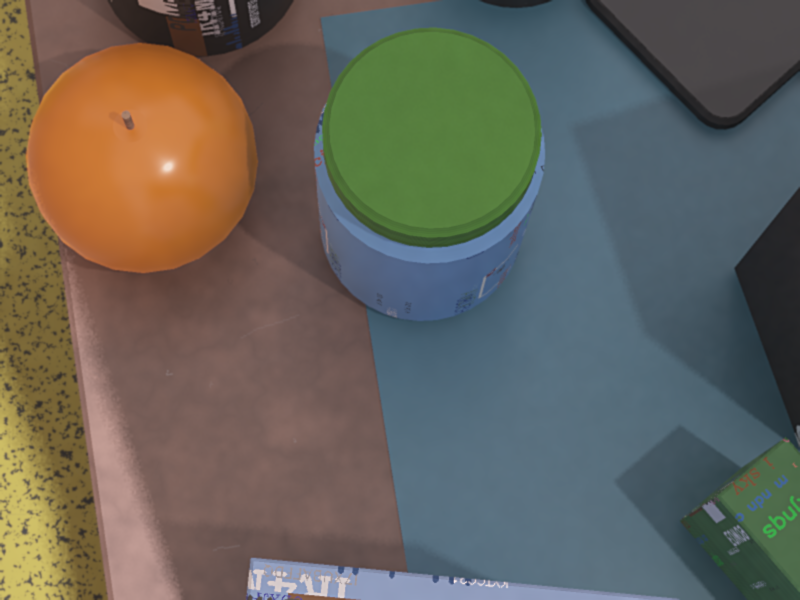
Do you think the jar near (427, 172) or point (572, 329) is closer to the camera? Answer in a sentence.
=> From the camera's viewpoint, the closer of the jar near (427, 172) and point (572, 329) is the jar near (427, 172).
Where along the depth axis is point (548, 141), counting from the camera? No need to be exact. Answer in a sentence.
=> Looking through the camera, point (548, 141) is about 61 cm away.
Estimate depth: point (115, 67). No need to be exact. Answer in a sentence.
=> Point (115, 67) sits 55 cm from the camera.
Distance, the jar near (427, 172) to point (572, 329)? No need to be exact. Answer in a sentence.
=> The distance separating the jar near (427, 172) and point (572, 329) is roughly 11 cm.
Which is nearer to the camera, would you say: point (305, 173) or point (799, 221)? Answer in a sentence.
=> Of point (305, 173) and point (799, 221), the camera is closer to point (799, 221).
